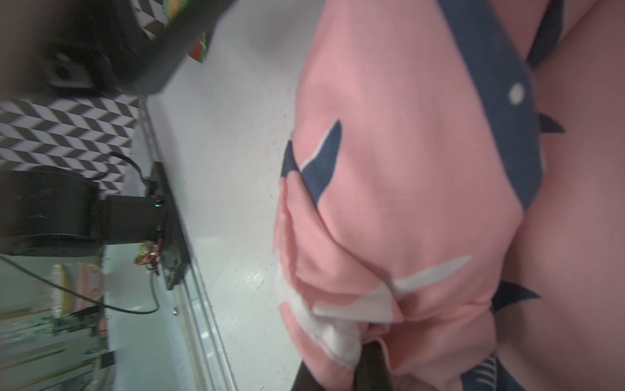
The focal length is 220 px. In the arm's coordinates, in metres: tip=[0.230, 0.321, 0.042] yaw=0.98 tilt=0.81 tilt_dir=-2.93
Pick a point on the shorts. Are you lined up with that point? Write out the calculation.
Shorts: at (405, 169)
Going straight down, the gripper lands at: (373, 295)
Error right in the picture ~ 0.038 m
Error up in the picture ~ 0.056 m
Picture right, in the arm's axes = (cos(yaw), sin(yaw)) = (cos(0.98), sin(0.98)) = (0.557, 0.830)
Picture up, in the arm's axes = (-sin(yaw), cos(yaw)) = (-0.830, 0.557)
Move = error right * picture right + error up * picture up = 0.038 * (0.557, 0.830) + 0.056 * (-0.830, 0.557) = (-0.025, 0.063) m
Goal = tip + move = (0.230, 0.321) + (-0.025, 0.063) = (0.205, 0.384) m
Distance to move = sqrt((-0.025)**2 + 0.063**2) = 0.068 m
Lined up (within 0.02 m)? 0.068 >= 0.02, so no
